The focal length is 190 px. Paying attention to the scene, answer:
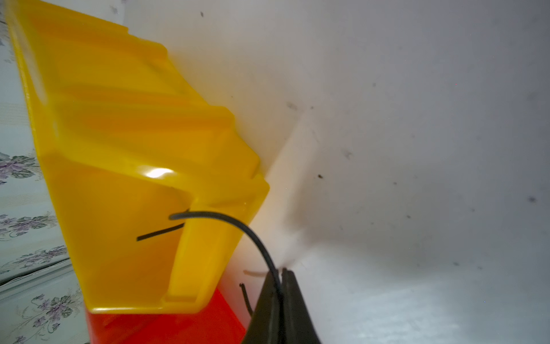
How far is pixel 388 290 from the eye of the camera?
8.8 centimetres

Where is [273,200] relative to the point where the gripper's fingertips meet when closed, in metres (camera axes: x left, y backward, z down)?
(0.002, -0.024, -0.034)

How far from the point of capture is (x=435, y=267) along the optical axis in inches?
2.96

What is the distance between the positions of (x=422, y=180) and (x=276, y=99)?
75 mm

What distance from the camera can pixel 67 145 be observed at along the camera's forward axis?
6.5 centimetres

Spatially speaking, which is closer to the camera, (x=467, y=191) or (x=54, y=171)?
(x=467, y=191)

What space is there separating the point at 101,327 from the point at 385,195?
0.182 metres

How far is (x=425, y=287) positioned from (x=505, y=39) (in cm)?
8.3

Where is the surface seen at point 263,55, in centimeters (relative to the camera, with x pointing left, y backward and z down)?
(0.7, -10.4, -5.8)

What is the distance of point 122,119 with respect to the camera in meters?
0.074

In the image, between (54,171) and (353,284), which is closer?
(353,284)

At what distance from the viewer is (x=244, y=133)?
12.2 cm

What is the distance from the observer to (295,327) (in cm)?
6.1

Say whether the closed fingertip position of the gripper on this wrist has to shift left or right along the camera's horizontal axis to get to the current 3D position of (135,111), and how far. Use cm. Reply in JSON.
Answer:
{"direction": "left", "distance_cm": 5.7}

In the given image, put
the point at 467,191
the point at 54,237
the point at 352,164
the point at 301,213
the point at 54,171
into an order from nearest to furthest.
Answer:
the point at 467,191
the point at 352,164
the point at 301,213
the point at 54,171
the point at 54,237

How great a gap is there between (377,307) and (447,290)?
31 mm

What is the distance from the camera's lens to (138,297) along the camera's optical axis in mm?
123

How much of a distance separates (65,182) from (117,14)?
18.2cm

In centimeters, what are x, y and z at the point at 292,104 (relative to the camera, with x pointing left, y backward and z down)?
(-0.8, -9.9, -3.2)

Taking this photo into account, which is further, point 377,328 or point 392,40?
point 377,328

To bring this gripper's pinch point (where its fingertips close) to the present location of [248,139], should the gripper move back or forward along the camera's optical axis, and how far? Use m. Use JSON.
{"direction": "forward", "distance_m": 0.026}

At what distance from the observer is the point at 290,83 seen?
97mm

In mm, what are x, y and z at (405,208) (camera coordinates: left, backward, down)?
(-52, -78, 14)

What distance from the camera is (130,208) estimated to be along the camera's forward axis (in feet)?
0.528

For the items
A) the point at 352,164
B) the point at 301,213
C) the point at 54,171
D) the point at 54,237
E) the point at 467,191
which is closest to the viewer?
the point at 467,191

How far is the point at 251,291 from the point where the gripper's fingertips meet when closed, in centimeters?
6.7
